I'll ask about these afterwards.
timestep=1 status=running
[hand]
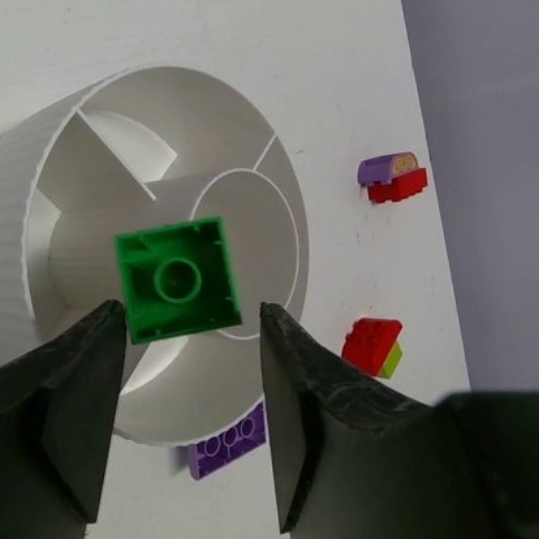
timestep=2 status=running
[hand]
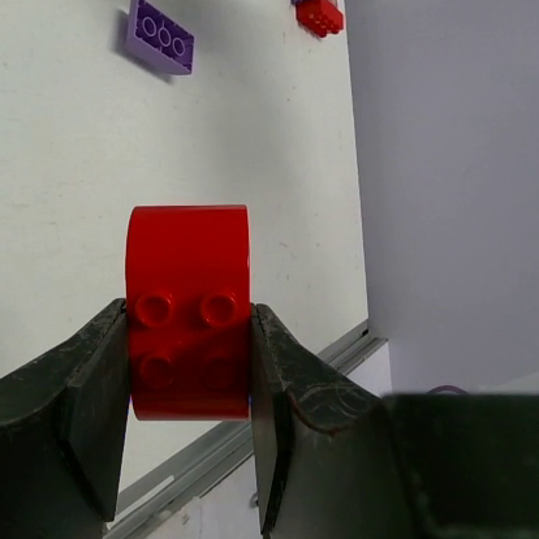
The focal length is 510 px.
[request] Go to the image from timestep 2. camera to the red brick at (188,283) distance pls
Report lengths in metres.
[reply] 0.132 meters
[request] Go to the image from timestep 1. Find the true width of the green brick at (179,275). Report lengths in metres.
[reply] 0.030 meters
